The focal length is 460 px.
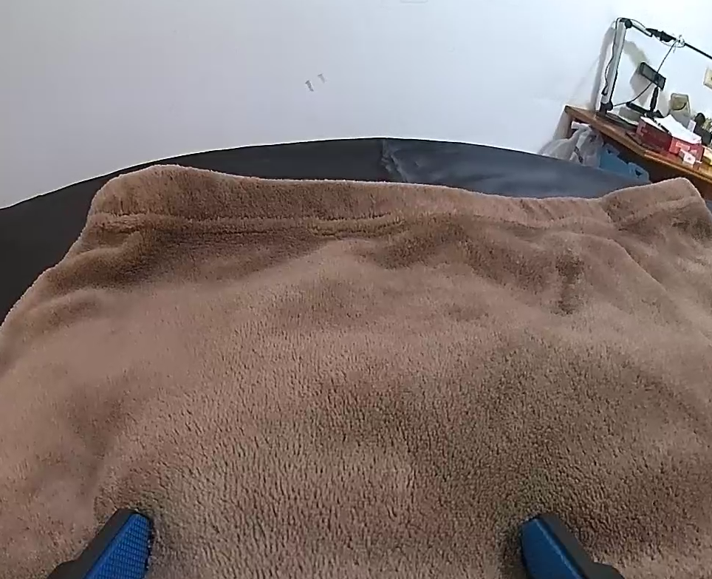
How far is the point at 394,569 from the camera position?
0.085 meters

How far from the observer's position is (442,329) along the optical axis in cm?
14.5

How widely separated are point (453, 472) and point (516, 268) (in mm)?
108

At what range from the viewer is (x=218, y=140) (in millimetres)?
1425

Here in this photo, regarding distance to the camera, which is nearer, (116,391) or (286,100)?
(116,391)

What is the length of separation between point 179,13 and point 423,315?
1.450 m

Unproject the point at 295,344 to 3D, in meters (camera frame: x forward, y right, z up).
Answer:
(0.137, -0.018, -0.017)

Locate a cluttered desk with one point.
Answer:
(699, 160)

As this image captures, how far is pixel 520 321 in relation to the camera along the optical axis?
0.150 m

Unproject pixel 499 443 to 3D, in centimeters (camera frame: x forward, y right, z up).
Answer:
(10.9, 3.8, -3.9)

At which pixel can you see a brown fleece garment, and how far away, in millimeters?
[330,323], 148 millimeters

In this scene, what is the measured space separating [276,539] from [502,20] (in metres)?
1.674

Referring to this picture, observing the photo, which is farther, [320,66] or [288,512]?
[320,66]

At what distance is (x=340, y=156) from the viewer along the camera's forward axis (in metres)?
0.361

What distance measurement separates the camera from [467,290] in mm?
170

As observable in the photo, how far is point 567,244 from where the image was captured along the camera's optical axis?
0.202 m

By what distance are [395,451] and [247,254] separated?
0.372ft

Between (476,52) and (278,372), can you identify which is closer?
(278,372)

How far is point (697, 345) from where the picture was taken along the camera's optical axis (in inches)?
5.60
